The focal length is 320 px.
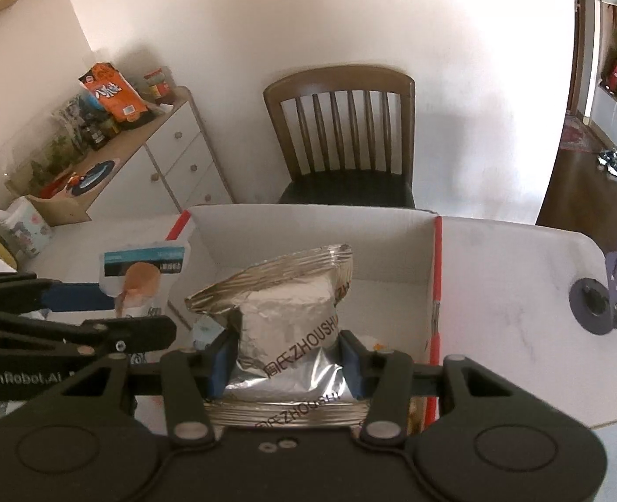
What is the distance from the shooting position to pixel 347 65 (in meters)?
0.828

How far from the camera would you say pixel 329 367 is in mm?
122

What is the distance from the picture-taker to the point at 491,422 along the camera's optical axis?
0.054 metres

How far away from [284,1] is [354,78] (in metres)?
0.305

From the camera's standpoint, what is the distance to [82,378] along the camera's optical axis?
0.212 feet

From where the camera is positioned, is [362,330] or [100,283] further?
[362,330]

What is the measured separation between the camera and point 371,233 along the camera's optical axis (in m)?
0.313

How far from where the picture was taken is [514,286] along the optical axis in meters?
0.325

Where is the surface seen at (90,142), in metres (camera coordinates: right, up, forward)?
(-0.688, 0.355, 0.828)

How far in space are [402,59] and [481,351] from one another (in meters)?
0.834

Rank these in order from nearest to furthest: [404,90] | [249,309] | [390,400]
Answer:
1. [390,400]
2. [249,309]
3. [404,90]

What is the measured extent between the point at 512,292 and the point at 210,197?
40.69 inches

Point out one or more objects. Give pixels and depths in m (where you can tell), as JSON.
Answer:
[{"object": "dark round fitting", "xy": [594, 305]}, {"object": "foil packet", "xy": [291, 325], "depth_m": 0.124}, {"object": "open red box", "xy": [437, 276], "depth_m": 0.237}, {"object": "pale marble tabletop", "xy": [515, 294], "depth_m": 0.320}]

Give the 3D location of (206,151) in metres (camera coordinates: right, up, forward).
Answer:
(-0.364, 0.361, 1.093)

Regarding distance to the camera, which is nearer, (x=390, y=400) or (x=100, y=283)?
(x=390, y=400)

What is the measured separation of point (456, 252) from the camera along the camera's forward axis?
0.372 metres

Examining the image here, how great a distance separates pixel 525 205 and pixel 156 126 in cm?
135.2

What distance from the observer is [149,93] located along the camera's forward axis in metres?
0.890
